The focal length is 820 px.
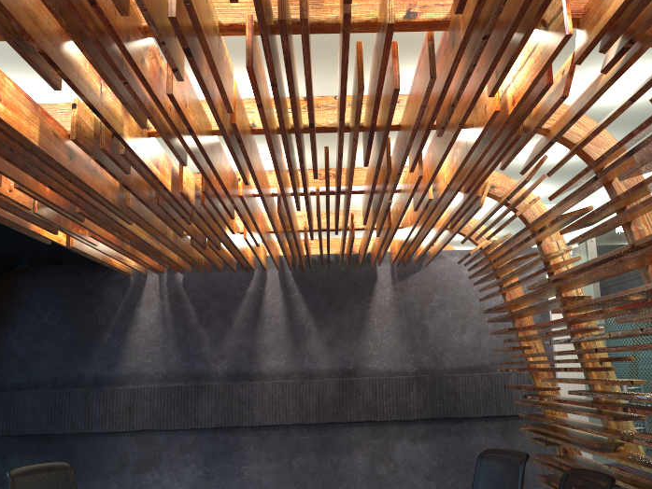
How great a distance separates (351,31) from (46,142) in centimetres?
177

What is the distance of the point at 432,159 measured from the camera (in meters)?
4.75

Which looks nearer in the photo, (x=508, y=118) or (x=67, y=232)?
(x=508, y=118)

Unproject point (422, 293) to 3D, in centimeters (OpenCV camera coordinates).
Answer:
(107, 54, 917)

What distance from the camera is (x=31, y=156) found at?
423cm

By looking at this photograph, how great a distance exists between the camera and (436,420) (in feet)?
29.4

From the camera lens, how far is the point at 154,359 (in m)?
9.09

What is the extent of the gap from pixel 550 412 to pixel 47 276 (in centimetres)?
549

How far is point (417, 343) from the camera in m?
9.09

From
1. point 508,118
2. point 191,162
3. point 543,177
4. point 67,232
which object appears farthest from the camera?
point 191,162

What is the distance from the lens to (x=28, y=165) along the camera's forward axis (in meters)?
4.38

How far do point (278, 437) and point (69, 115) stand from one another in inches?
213

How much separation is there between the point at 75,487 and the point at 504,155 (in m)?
4.36

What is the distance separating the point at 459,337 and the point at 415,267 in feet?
2.94

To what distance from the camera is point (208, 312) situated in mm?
9156

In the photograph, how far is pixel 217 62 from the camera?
9.66 feet

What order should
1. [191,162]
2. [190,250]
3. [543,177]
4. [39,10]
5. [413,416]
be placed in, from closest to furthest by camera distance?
[39,10] → [543,177] → [191,162] → [190,250] → [413,416]

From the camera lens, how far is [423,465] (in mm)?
8915

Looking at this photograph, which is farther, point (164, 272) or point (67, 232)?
point (164, 272)

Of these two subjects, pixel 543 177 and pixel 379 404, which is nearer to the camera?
pixel 543 177

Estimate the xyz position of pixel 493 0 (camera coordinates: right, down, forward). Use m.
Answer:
(0.53, -0.78, 2.53)

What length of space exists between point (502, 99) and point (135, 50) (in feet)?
5.64

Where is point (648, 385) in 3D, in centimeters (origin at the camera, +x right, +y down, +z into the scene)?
(277, 121, 713)
